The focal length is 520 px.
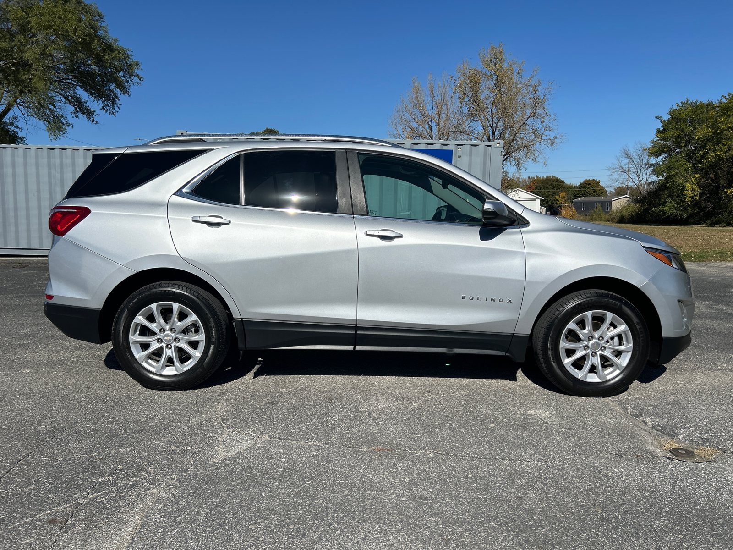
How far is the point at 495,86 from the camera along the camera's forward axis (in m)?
39.6

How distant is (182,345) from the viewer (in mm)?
3834

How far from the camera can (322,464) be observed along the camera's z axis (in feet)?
9.39

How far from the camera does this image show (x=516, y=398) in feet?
12.7

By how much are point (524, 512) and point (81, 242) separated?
343 centimetres

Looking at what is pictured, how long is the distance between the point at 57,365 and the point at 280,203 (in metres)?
2.48

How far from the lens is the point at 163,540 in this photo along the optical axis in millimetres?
2205

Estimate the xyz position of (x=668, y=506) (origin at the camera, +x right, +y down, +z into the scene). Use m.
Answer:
(1.45, 1.11, 2.50)

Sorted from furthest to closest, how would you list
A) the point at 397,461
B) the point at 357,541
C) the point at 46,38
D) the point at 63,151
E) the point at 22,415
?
the point at 46,38 → the point at 63,151 → the point at 22,415 → the point at 397,461 → the point at 357,541

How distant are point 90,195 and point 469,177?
113 inches

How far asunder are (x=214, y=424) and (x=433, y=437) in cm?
140

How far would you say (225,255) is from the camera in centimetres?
379

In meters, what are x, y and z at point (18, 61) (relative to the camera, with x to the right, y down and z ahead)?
(-17.71, -10.86, 26.62)

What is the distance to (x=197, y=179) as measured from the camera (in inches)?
155

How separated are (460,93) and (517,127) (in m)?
5.07

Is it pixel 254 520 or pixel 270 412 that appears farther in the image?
pixel 270 412

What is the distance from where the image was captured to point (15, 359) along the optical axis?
4.67m

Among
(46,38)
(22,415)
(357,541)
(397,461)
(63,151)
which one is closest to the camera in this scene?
(357,541)

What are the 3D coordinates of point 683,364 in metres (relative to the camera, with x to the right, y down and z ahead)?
(2.91, 0.82, 4.80)

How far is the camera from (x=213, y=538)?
2219 millimetres

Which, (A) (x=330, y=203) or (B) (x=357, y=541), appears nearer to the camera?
(B) (x=357, y=541)

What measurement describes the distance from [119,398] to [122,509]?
60.6 inches
